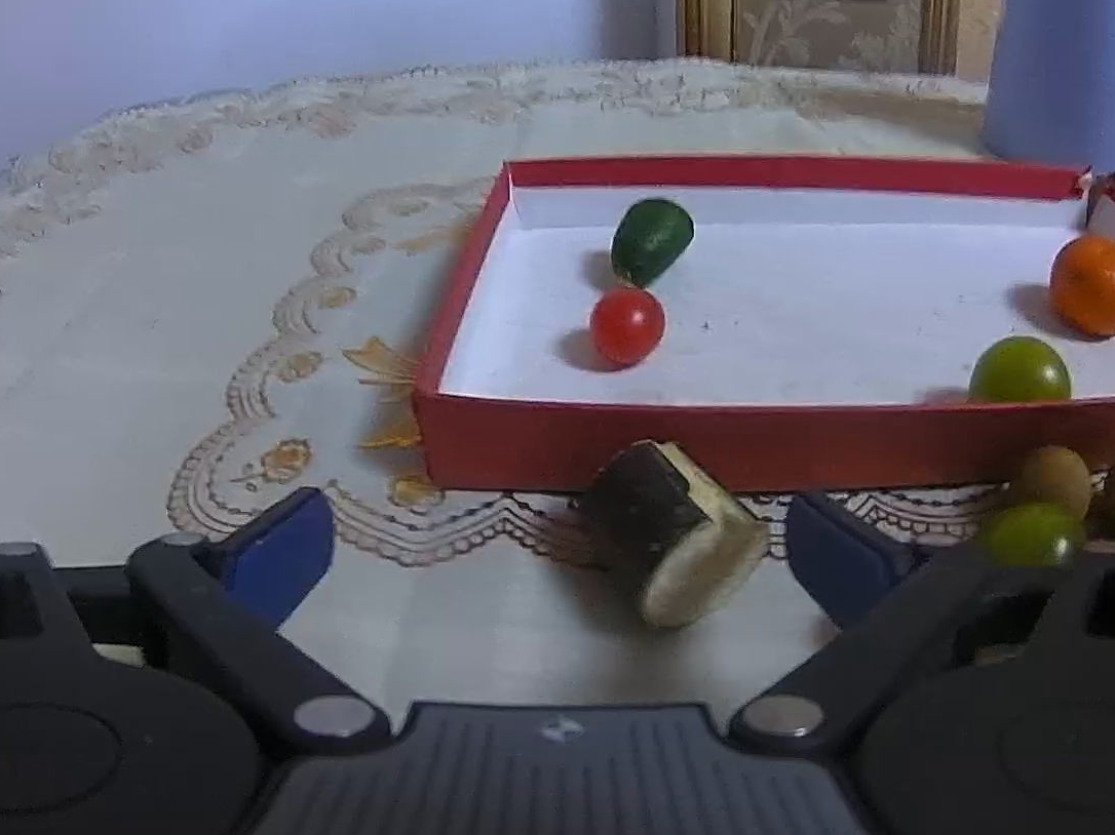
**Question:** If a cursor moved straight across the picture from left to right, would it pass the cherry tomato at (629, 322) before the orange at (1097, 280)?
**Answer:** yes

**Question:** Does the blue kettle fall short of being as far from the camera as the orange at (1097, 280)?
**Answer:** no

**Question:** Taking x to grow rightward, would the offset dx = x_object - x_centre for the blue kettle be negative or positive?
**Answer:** positive

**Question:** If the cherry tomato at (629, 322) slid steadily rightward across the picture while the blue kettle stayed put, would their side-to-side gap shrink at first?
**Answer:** yes

